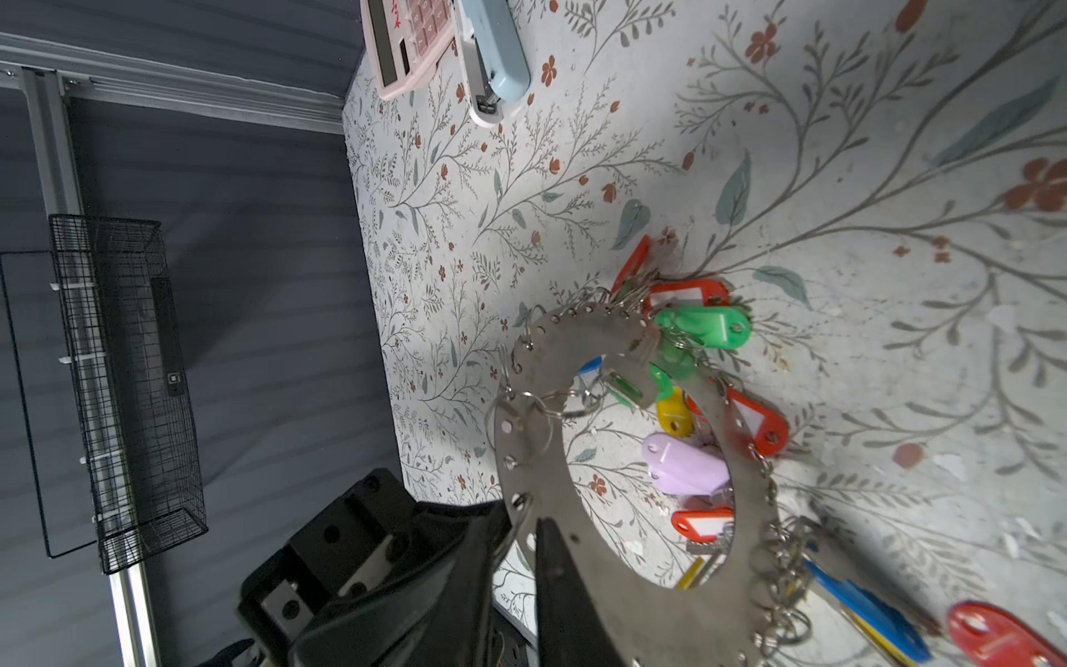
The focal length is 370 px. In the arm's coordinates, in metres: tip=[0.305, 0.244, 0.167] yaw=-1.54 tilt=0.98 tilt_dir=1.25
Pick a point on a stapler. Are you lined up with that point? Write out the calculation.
Stapler: pixel (487, 35)
Spot straight below the gripper: (763, 399)
Error right in the picture ≈ -0.188 m
Error up in the picture ≈ 0.212 m
Picture right, in the arm's axes = (cos(yaw), sin(yaw)) = (cos(-1.54), sin(-1.54)) = (0.031, -1.000)
Picture up, in the arm's axes = (-sin(yaw), cos(yaw)) = (1.000, 0.031)
Move = error right × picture right + error up × picture up = -0.188 × (0.031, -1.000) + 0.212 × (1.000, 0.031) = (0.206, 0.195) m
Goal = tip + move = (0.305, 0.244) + (0.206, 0.195) = (0.511, 0.439) m
Length of the move = √(0.206² + 0.195²) = 0.284 m
Lined up (within 0.02 m)? 0.284 ≥ 0.02, so no
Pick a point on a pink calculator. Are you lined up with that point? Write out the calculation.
Pink calculator: pixel (409, 29)
Spot straight below the gripper: (763, 399)
Error right in the picture ≈ -0.330 m
Error up in the picture ≈ 0.272 m
Picture right, in the arm's axes = (cos(yaw), sin(yaw)) = (cos(-1.54), sin(-1.54)) = (0.031, -1.000)
Picture up, in the arm's axes = (-sin(yaw), cos(yaw)) = (1.000, 0.031)
Move = error right × picture right + error up × picture up = -0.330 × (0.031, -1.000) + 0.272 × (1.000, 0.031) = (0.262, 0.338) m
Goal = tip + move = (0.305, 0.244) + (0.262, 0.338) = (0.567, 0.582) m
Length of the move = √(0.262² + 0.338²) = 0.428 m
Lined up (within 0.02 m)? 0.428 ≥ 0.02, so no
